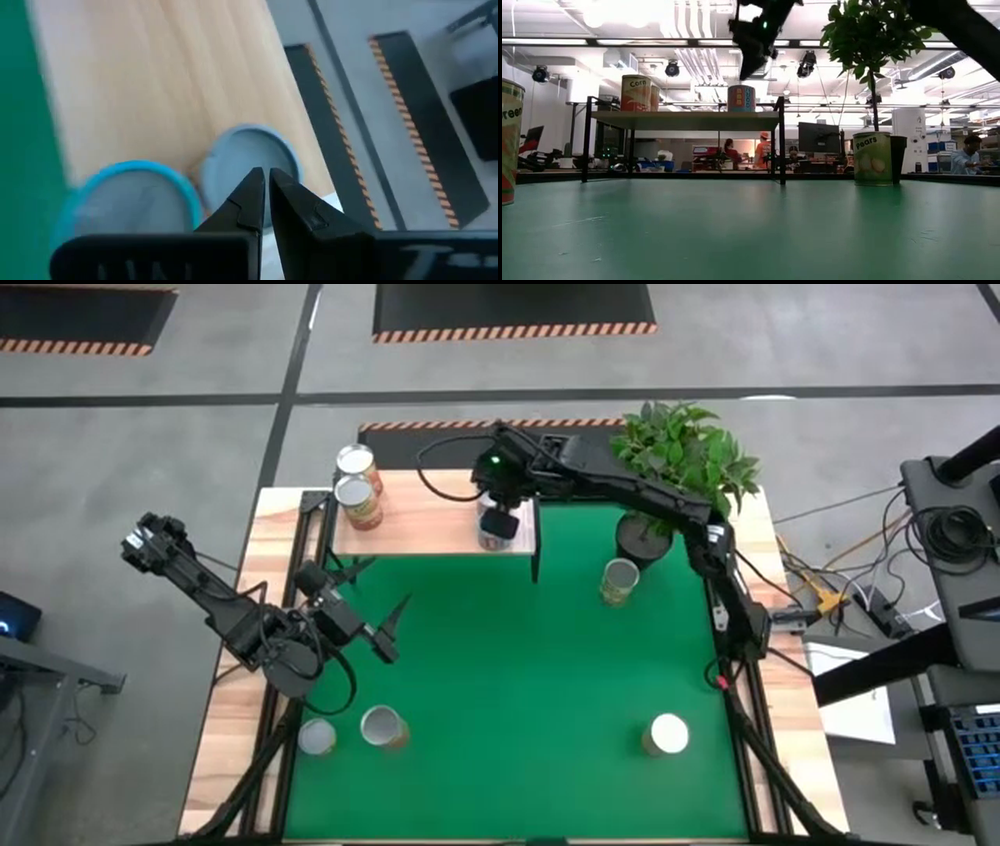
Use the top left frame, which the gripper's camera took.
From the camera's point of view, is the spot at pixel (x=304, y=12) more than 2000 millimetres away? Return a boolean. False
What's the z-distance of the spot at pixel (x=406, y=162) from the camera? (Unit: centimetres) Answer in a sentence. The range from the camera to the spot at pixel (x=406, y=162) is 163.2 centimetres.
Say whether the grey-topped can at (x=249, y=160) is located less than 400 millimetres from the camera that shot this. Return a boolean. True
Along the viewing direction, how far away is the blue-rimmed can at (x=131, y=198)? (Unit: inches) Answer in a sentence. Along the camera's viewing axis, the blue-rimmed can at (x=131, y=198) is 4.9 inches out.
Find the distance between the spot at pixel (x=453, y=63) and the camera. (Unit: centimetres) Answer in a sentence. Relative to the camera, the spot at pixel (x=453, y=63) sits at a depth of 210.7 centimetres.
